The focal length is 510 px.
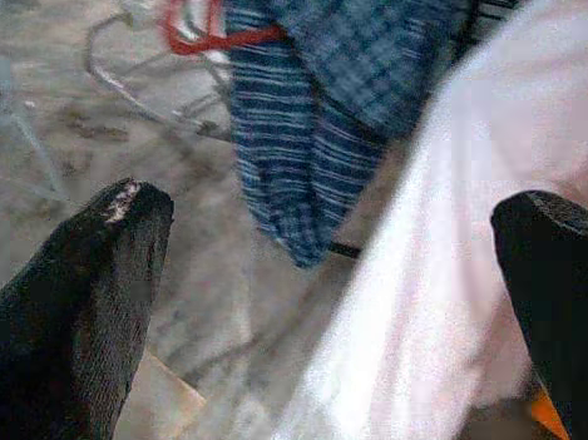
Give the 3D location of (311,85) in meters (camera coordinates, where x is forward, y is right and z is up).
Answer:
(0.439, 0.016, 0.118)

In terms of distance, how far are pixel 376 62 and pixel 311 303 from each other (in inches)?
25.55

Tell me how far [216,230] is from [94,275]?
1.04 m

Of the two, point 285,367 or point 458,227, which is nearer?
point 458,227

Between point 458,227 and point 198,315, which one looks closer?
point 458,227

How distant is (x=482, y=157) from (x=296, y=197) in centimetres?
18.5

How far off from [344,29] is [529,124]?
16.3 cm

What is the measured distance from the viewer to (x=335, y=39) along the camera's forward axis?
39.5 centimetres

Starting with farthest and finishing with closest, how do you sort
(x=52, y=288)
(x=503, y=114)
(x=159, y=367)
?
(x=159, y=367) → (x=503, y=114) → (x=52, y=288)

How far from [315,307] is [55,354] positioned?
0.93 m

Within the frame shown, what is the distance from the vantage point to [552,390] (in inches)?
3.30

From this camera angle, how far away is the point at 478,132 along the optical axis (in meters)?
0.38

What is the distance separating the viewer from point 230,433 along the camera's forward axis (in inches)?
31.41

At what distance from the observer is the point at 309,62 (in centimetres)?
41.2

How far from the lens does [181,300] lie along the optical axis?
960mm

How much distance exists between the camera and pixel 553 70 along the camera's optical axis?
37.3 cm

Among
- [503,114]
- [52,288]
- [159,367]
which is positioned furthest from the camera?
[159,367]

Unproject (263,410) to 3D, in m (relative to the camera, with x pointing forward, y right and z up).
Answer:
(0.827, -0.048, -0.306)

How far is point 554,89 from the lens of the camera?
1.249ft

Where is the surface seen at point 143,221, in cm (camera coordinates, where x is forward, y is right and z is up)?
(8.3, -2.5, 0.0)

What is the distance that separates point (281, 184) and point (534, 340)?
0.41 m

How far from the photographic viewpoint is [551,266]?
0.270ft

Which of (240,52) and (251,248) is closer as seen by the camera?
(240,52)
